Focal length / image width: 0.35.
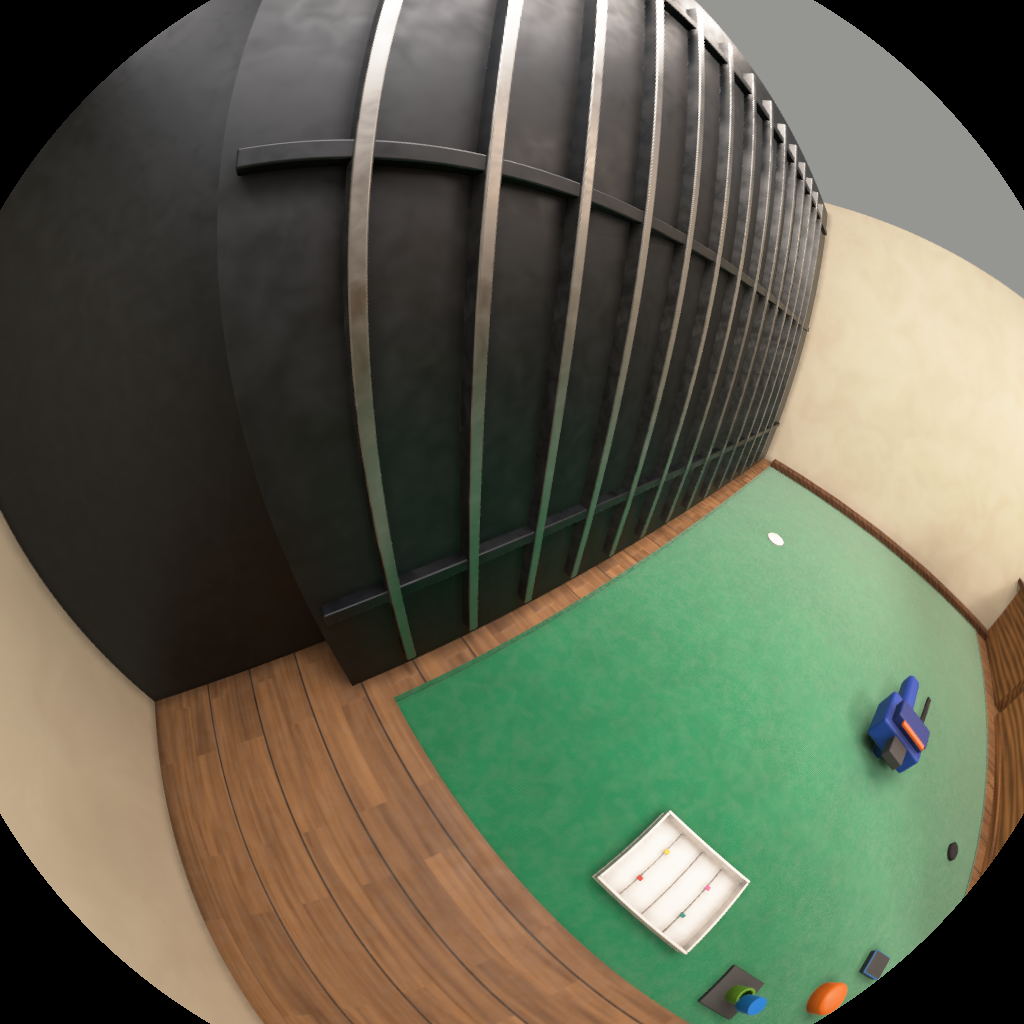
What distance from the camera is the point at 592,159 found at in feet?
1.43

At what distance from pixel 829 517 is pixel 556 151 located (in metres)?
2.85

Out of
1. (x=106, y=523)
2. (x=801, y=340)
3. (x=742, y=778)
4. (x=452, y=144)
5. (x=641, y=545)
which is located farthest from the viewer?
(x=801, y=340)

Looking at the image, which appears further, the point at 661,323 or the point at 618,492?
the point at 618,492

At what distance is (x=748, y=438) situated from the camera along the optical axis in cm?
182.9

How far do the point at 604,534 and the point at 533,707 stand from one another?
685 mm

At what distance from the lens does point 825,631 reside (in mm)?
1137

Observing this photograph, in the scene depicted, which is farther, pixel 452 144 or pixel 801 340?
pixel 801 340

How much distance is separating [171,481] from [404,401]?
21.90 inches

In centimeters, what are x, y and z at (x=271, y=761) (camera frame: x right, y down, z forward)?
(-66.9, 69.4, 66.5)

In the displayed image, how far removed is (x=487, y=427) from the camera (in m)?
0.73

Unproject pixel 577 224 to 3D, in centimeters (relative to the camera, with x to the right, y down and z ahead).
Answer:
(12.5, -54.7, 52.0)

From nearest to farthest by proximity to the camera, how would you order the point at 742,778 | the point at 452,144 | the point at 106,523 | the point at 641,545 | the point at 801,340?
the point at 452,144 → the point at 106,523 → the point at 742,778 → the point at 641,545 → the point at 801,340

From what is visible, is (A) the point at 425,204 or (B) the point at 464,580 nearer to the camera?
(A) the point at 425,204

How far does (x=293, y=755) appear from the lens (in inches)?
27.57

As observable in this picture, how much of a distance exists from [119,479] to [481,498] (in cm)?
85.8

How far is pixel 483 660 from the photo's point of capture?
104.8cm

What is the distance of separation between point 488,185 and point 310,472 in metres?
0.56

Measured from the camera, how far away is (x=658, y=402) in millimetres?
993

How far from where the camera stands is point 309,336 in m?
0.43

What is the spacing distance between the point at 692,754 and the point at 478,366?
115.3 cm

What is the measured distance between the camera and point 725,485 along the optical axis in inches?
83.42

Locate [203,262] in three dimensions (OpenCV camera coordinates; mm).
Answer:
(-552, -447, 355)
